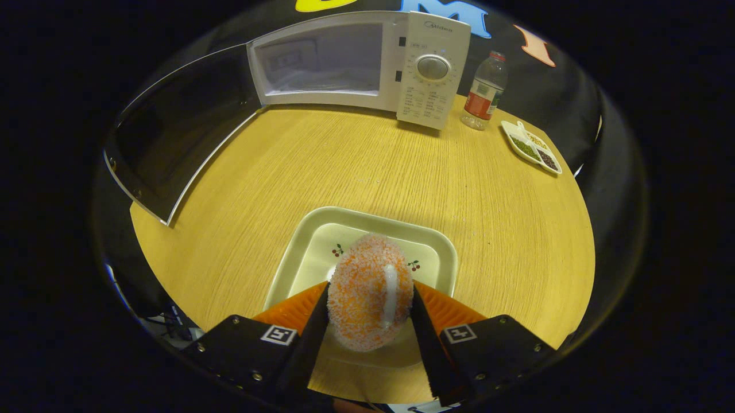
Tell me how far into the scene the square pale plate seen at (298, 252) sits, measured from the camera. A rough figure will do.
16 cm
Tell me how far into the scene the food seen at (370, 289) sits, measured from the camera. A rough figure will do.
10 cm
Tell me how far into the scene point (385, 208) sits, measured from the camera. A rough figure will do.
20 cm
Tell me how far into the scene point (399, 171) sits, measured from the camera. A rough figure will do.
23 cm
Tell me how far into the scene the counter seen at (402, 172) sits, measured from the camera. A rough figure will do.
23 cm
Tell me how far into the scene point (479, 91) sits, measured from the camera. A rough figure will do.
22 cm
